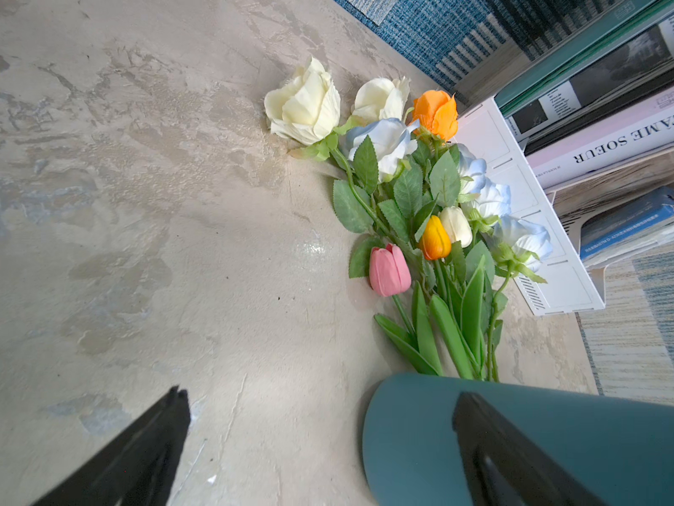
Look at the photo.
### Which lies at a shorter distance from the camera: the surface at [160, 164] or the surface at [200, 100]?
The surface at [160, 164].

### What's the depth to the surface at [394, 220]?
0.279 m.

### What is the true 3D distance from the surface at [602, 191] to the surface at [160, 164]?
0.587 m.

### what depth is the surface at [146, 155] at
0.181 m.

### In the actual world, the surface at [378, 93] is how far from the surface at [591, 484]?
0.312 m.

